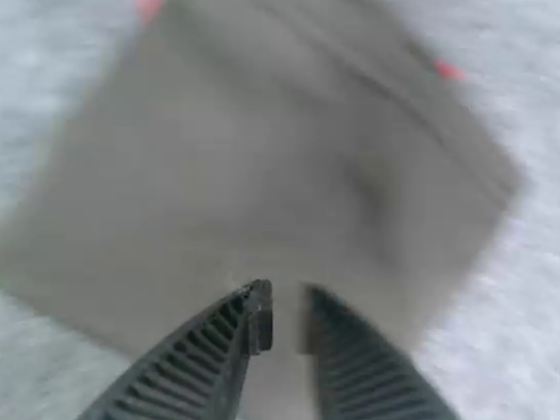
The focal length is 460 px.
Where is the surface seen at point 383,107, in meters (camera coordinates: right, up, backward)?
(0.055, 0.054, -0.242)

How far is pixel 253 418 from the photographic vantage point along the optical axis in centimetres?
25.2

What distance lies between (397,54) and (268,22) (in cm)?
6.9

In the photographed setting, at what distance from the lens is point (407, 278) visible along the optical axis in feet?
0.859

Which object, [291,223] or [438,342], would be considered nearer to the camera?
[291,223]

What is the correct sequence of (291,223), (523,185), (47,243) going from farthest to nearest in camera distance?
(523,185), (291,223), (47,243)

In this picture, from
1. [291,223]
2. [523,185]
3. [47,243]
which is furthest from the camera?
[523,185]

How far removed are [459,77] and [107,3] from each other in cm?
17.9

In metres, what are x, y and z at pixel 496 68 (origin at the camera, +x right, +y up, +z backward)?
(0.121, 0.079, -0.255)

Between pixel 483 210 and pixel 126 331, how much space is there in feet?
0.681

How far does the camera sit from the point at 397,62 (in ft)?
0.789

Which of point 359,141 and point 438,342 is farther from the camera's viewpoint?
point 438,342

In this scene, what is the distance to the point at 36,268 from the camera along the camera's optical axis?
0.214 m

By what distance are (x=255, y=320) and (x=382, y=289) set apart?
15.4cm

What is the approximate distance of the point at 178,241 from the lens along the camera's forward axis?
0.227 metres

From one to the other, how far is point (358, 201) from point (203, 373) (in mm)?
167

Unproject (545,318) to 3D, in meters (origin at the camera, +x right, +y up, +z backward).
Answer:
(0.172, -0.070, -0.290)

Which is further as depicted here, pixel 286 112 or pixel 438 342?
pixel 438 342

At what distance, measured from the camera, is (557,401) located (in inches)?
11.98

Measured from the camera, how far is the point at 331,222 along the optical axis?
0.245m

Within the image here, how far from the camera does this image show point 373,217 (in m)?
0.250

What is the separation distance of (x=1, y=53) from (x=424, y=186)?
0.211m

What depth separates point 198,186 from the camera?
225 millimetres
